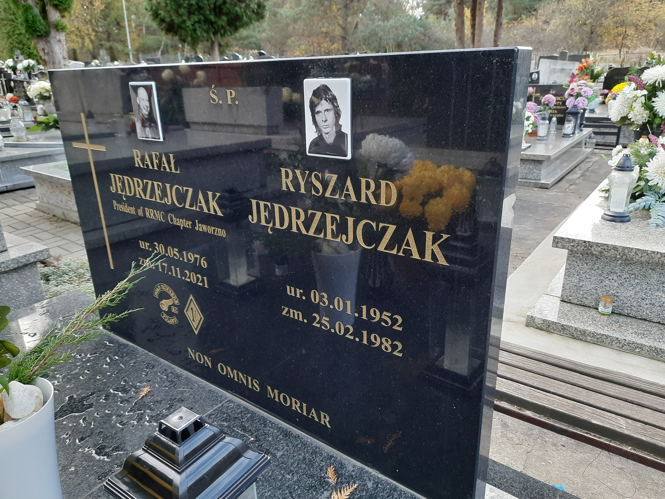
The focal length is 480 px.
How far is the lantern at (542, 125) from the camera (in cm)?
499.5
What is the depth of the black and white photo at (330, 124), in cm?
75.3
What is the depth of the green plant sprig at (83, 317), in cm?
86.4
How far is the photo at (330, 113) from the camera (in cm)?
75.3
